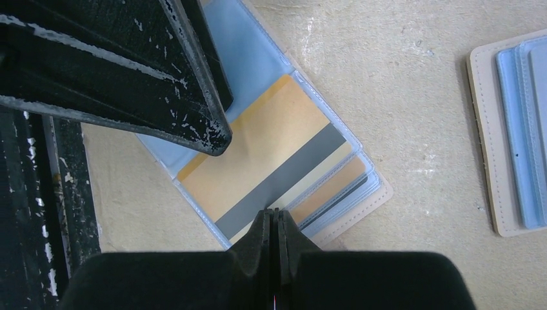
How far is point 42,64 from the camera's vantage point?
82 mm

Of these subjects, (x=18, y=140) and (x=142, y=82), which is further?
(x=18, y=140)

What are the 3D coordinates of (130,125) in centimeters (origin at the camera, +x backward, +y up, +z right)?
(-9.8, 1.1, -5.2)

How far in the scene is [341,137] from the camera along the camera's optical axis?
0.152 meters

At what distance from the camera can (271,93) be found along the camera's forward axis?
0.513 feet

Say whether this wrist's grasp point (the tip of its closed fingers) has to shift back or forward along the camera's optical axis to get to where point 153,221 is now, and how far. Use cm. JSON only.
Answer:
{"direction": "forward", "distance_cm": 3.5}

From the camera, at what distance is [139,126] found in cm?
10.0

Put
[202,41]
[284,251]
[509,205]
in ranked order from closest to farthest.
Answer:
[284,251] → [202,41] → [509,205]

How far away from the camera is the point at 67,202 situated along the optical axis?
18.7cm

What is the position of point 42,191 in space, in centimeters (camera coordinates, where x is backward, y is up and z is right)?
(-18.7, -2.3, -15.9)

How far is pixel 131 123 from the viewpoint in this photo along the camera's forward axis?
0.323ft

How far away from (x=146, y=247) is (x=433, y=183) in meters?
0.183

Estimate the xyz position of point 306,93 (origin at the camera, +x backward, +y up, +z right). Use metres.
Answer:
(-0.155, 0.036, 0.015)

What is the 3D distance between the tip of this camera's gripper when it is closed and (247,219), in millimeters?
20

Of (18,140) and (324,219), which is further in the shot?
(18,140)

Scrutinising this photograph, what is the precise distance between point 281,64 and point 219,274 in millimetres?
140

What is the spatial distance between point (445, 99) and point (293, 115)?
0.085 meters

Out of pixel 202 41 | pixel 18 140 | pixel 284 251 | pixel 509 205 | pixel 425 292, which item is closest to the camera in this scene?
pixel 425 292

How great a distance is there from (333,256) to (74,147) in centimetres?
20.7

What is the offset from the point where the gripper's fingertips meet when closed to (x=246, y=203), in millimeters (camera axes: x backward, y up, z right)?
(-13, 10, -16)

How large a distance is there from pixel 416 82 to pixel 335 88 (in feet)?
0.147

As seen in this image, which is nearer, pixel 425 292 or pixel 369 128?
pixel 425 292

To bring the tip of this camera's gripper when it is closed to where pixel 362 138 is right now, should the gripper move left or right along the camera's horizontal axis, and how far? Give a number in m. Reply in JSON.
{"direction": "right", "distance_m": 0.051}

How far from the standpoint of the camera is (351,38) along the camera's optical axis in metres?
0.156

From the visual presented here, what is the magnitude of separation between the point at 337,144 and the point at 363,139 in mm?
20

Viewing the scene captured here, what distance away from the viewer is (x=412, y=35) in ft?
0.500

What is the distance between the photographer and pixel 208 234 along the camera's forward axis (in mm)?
177
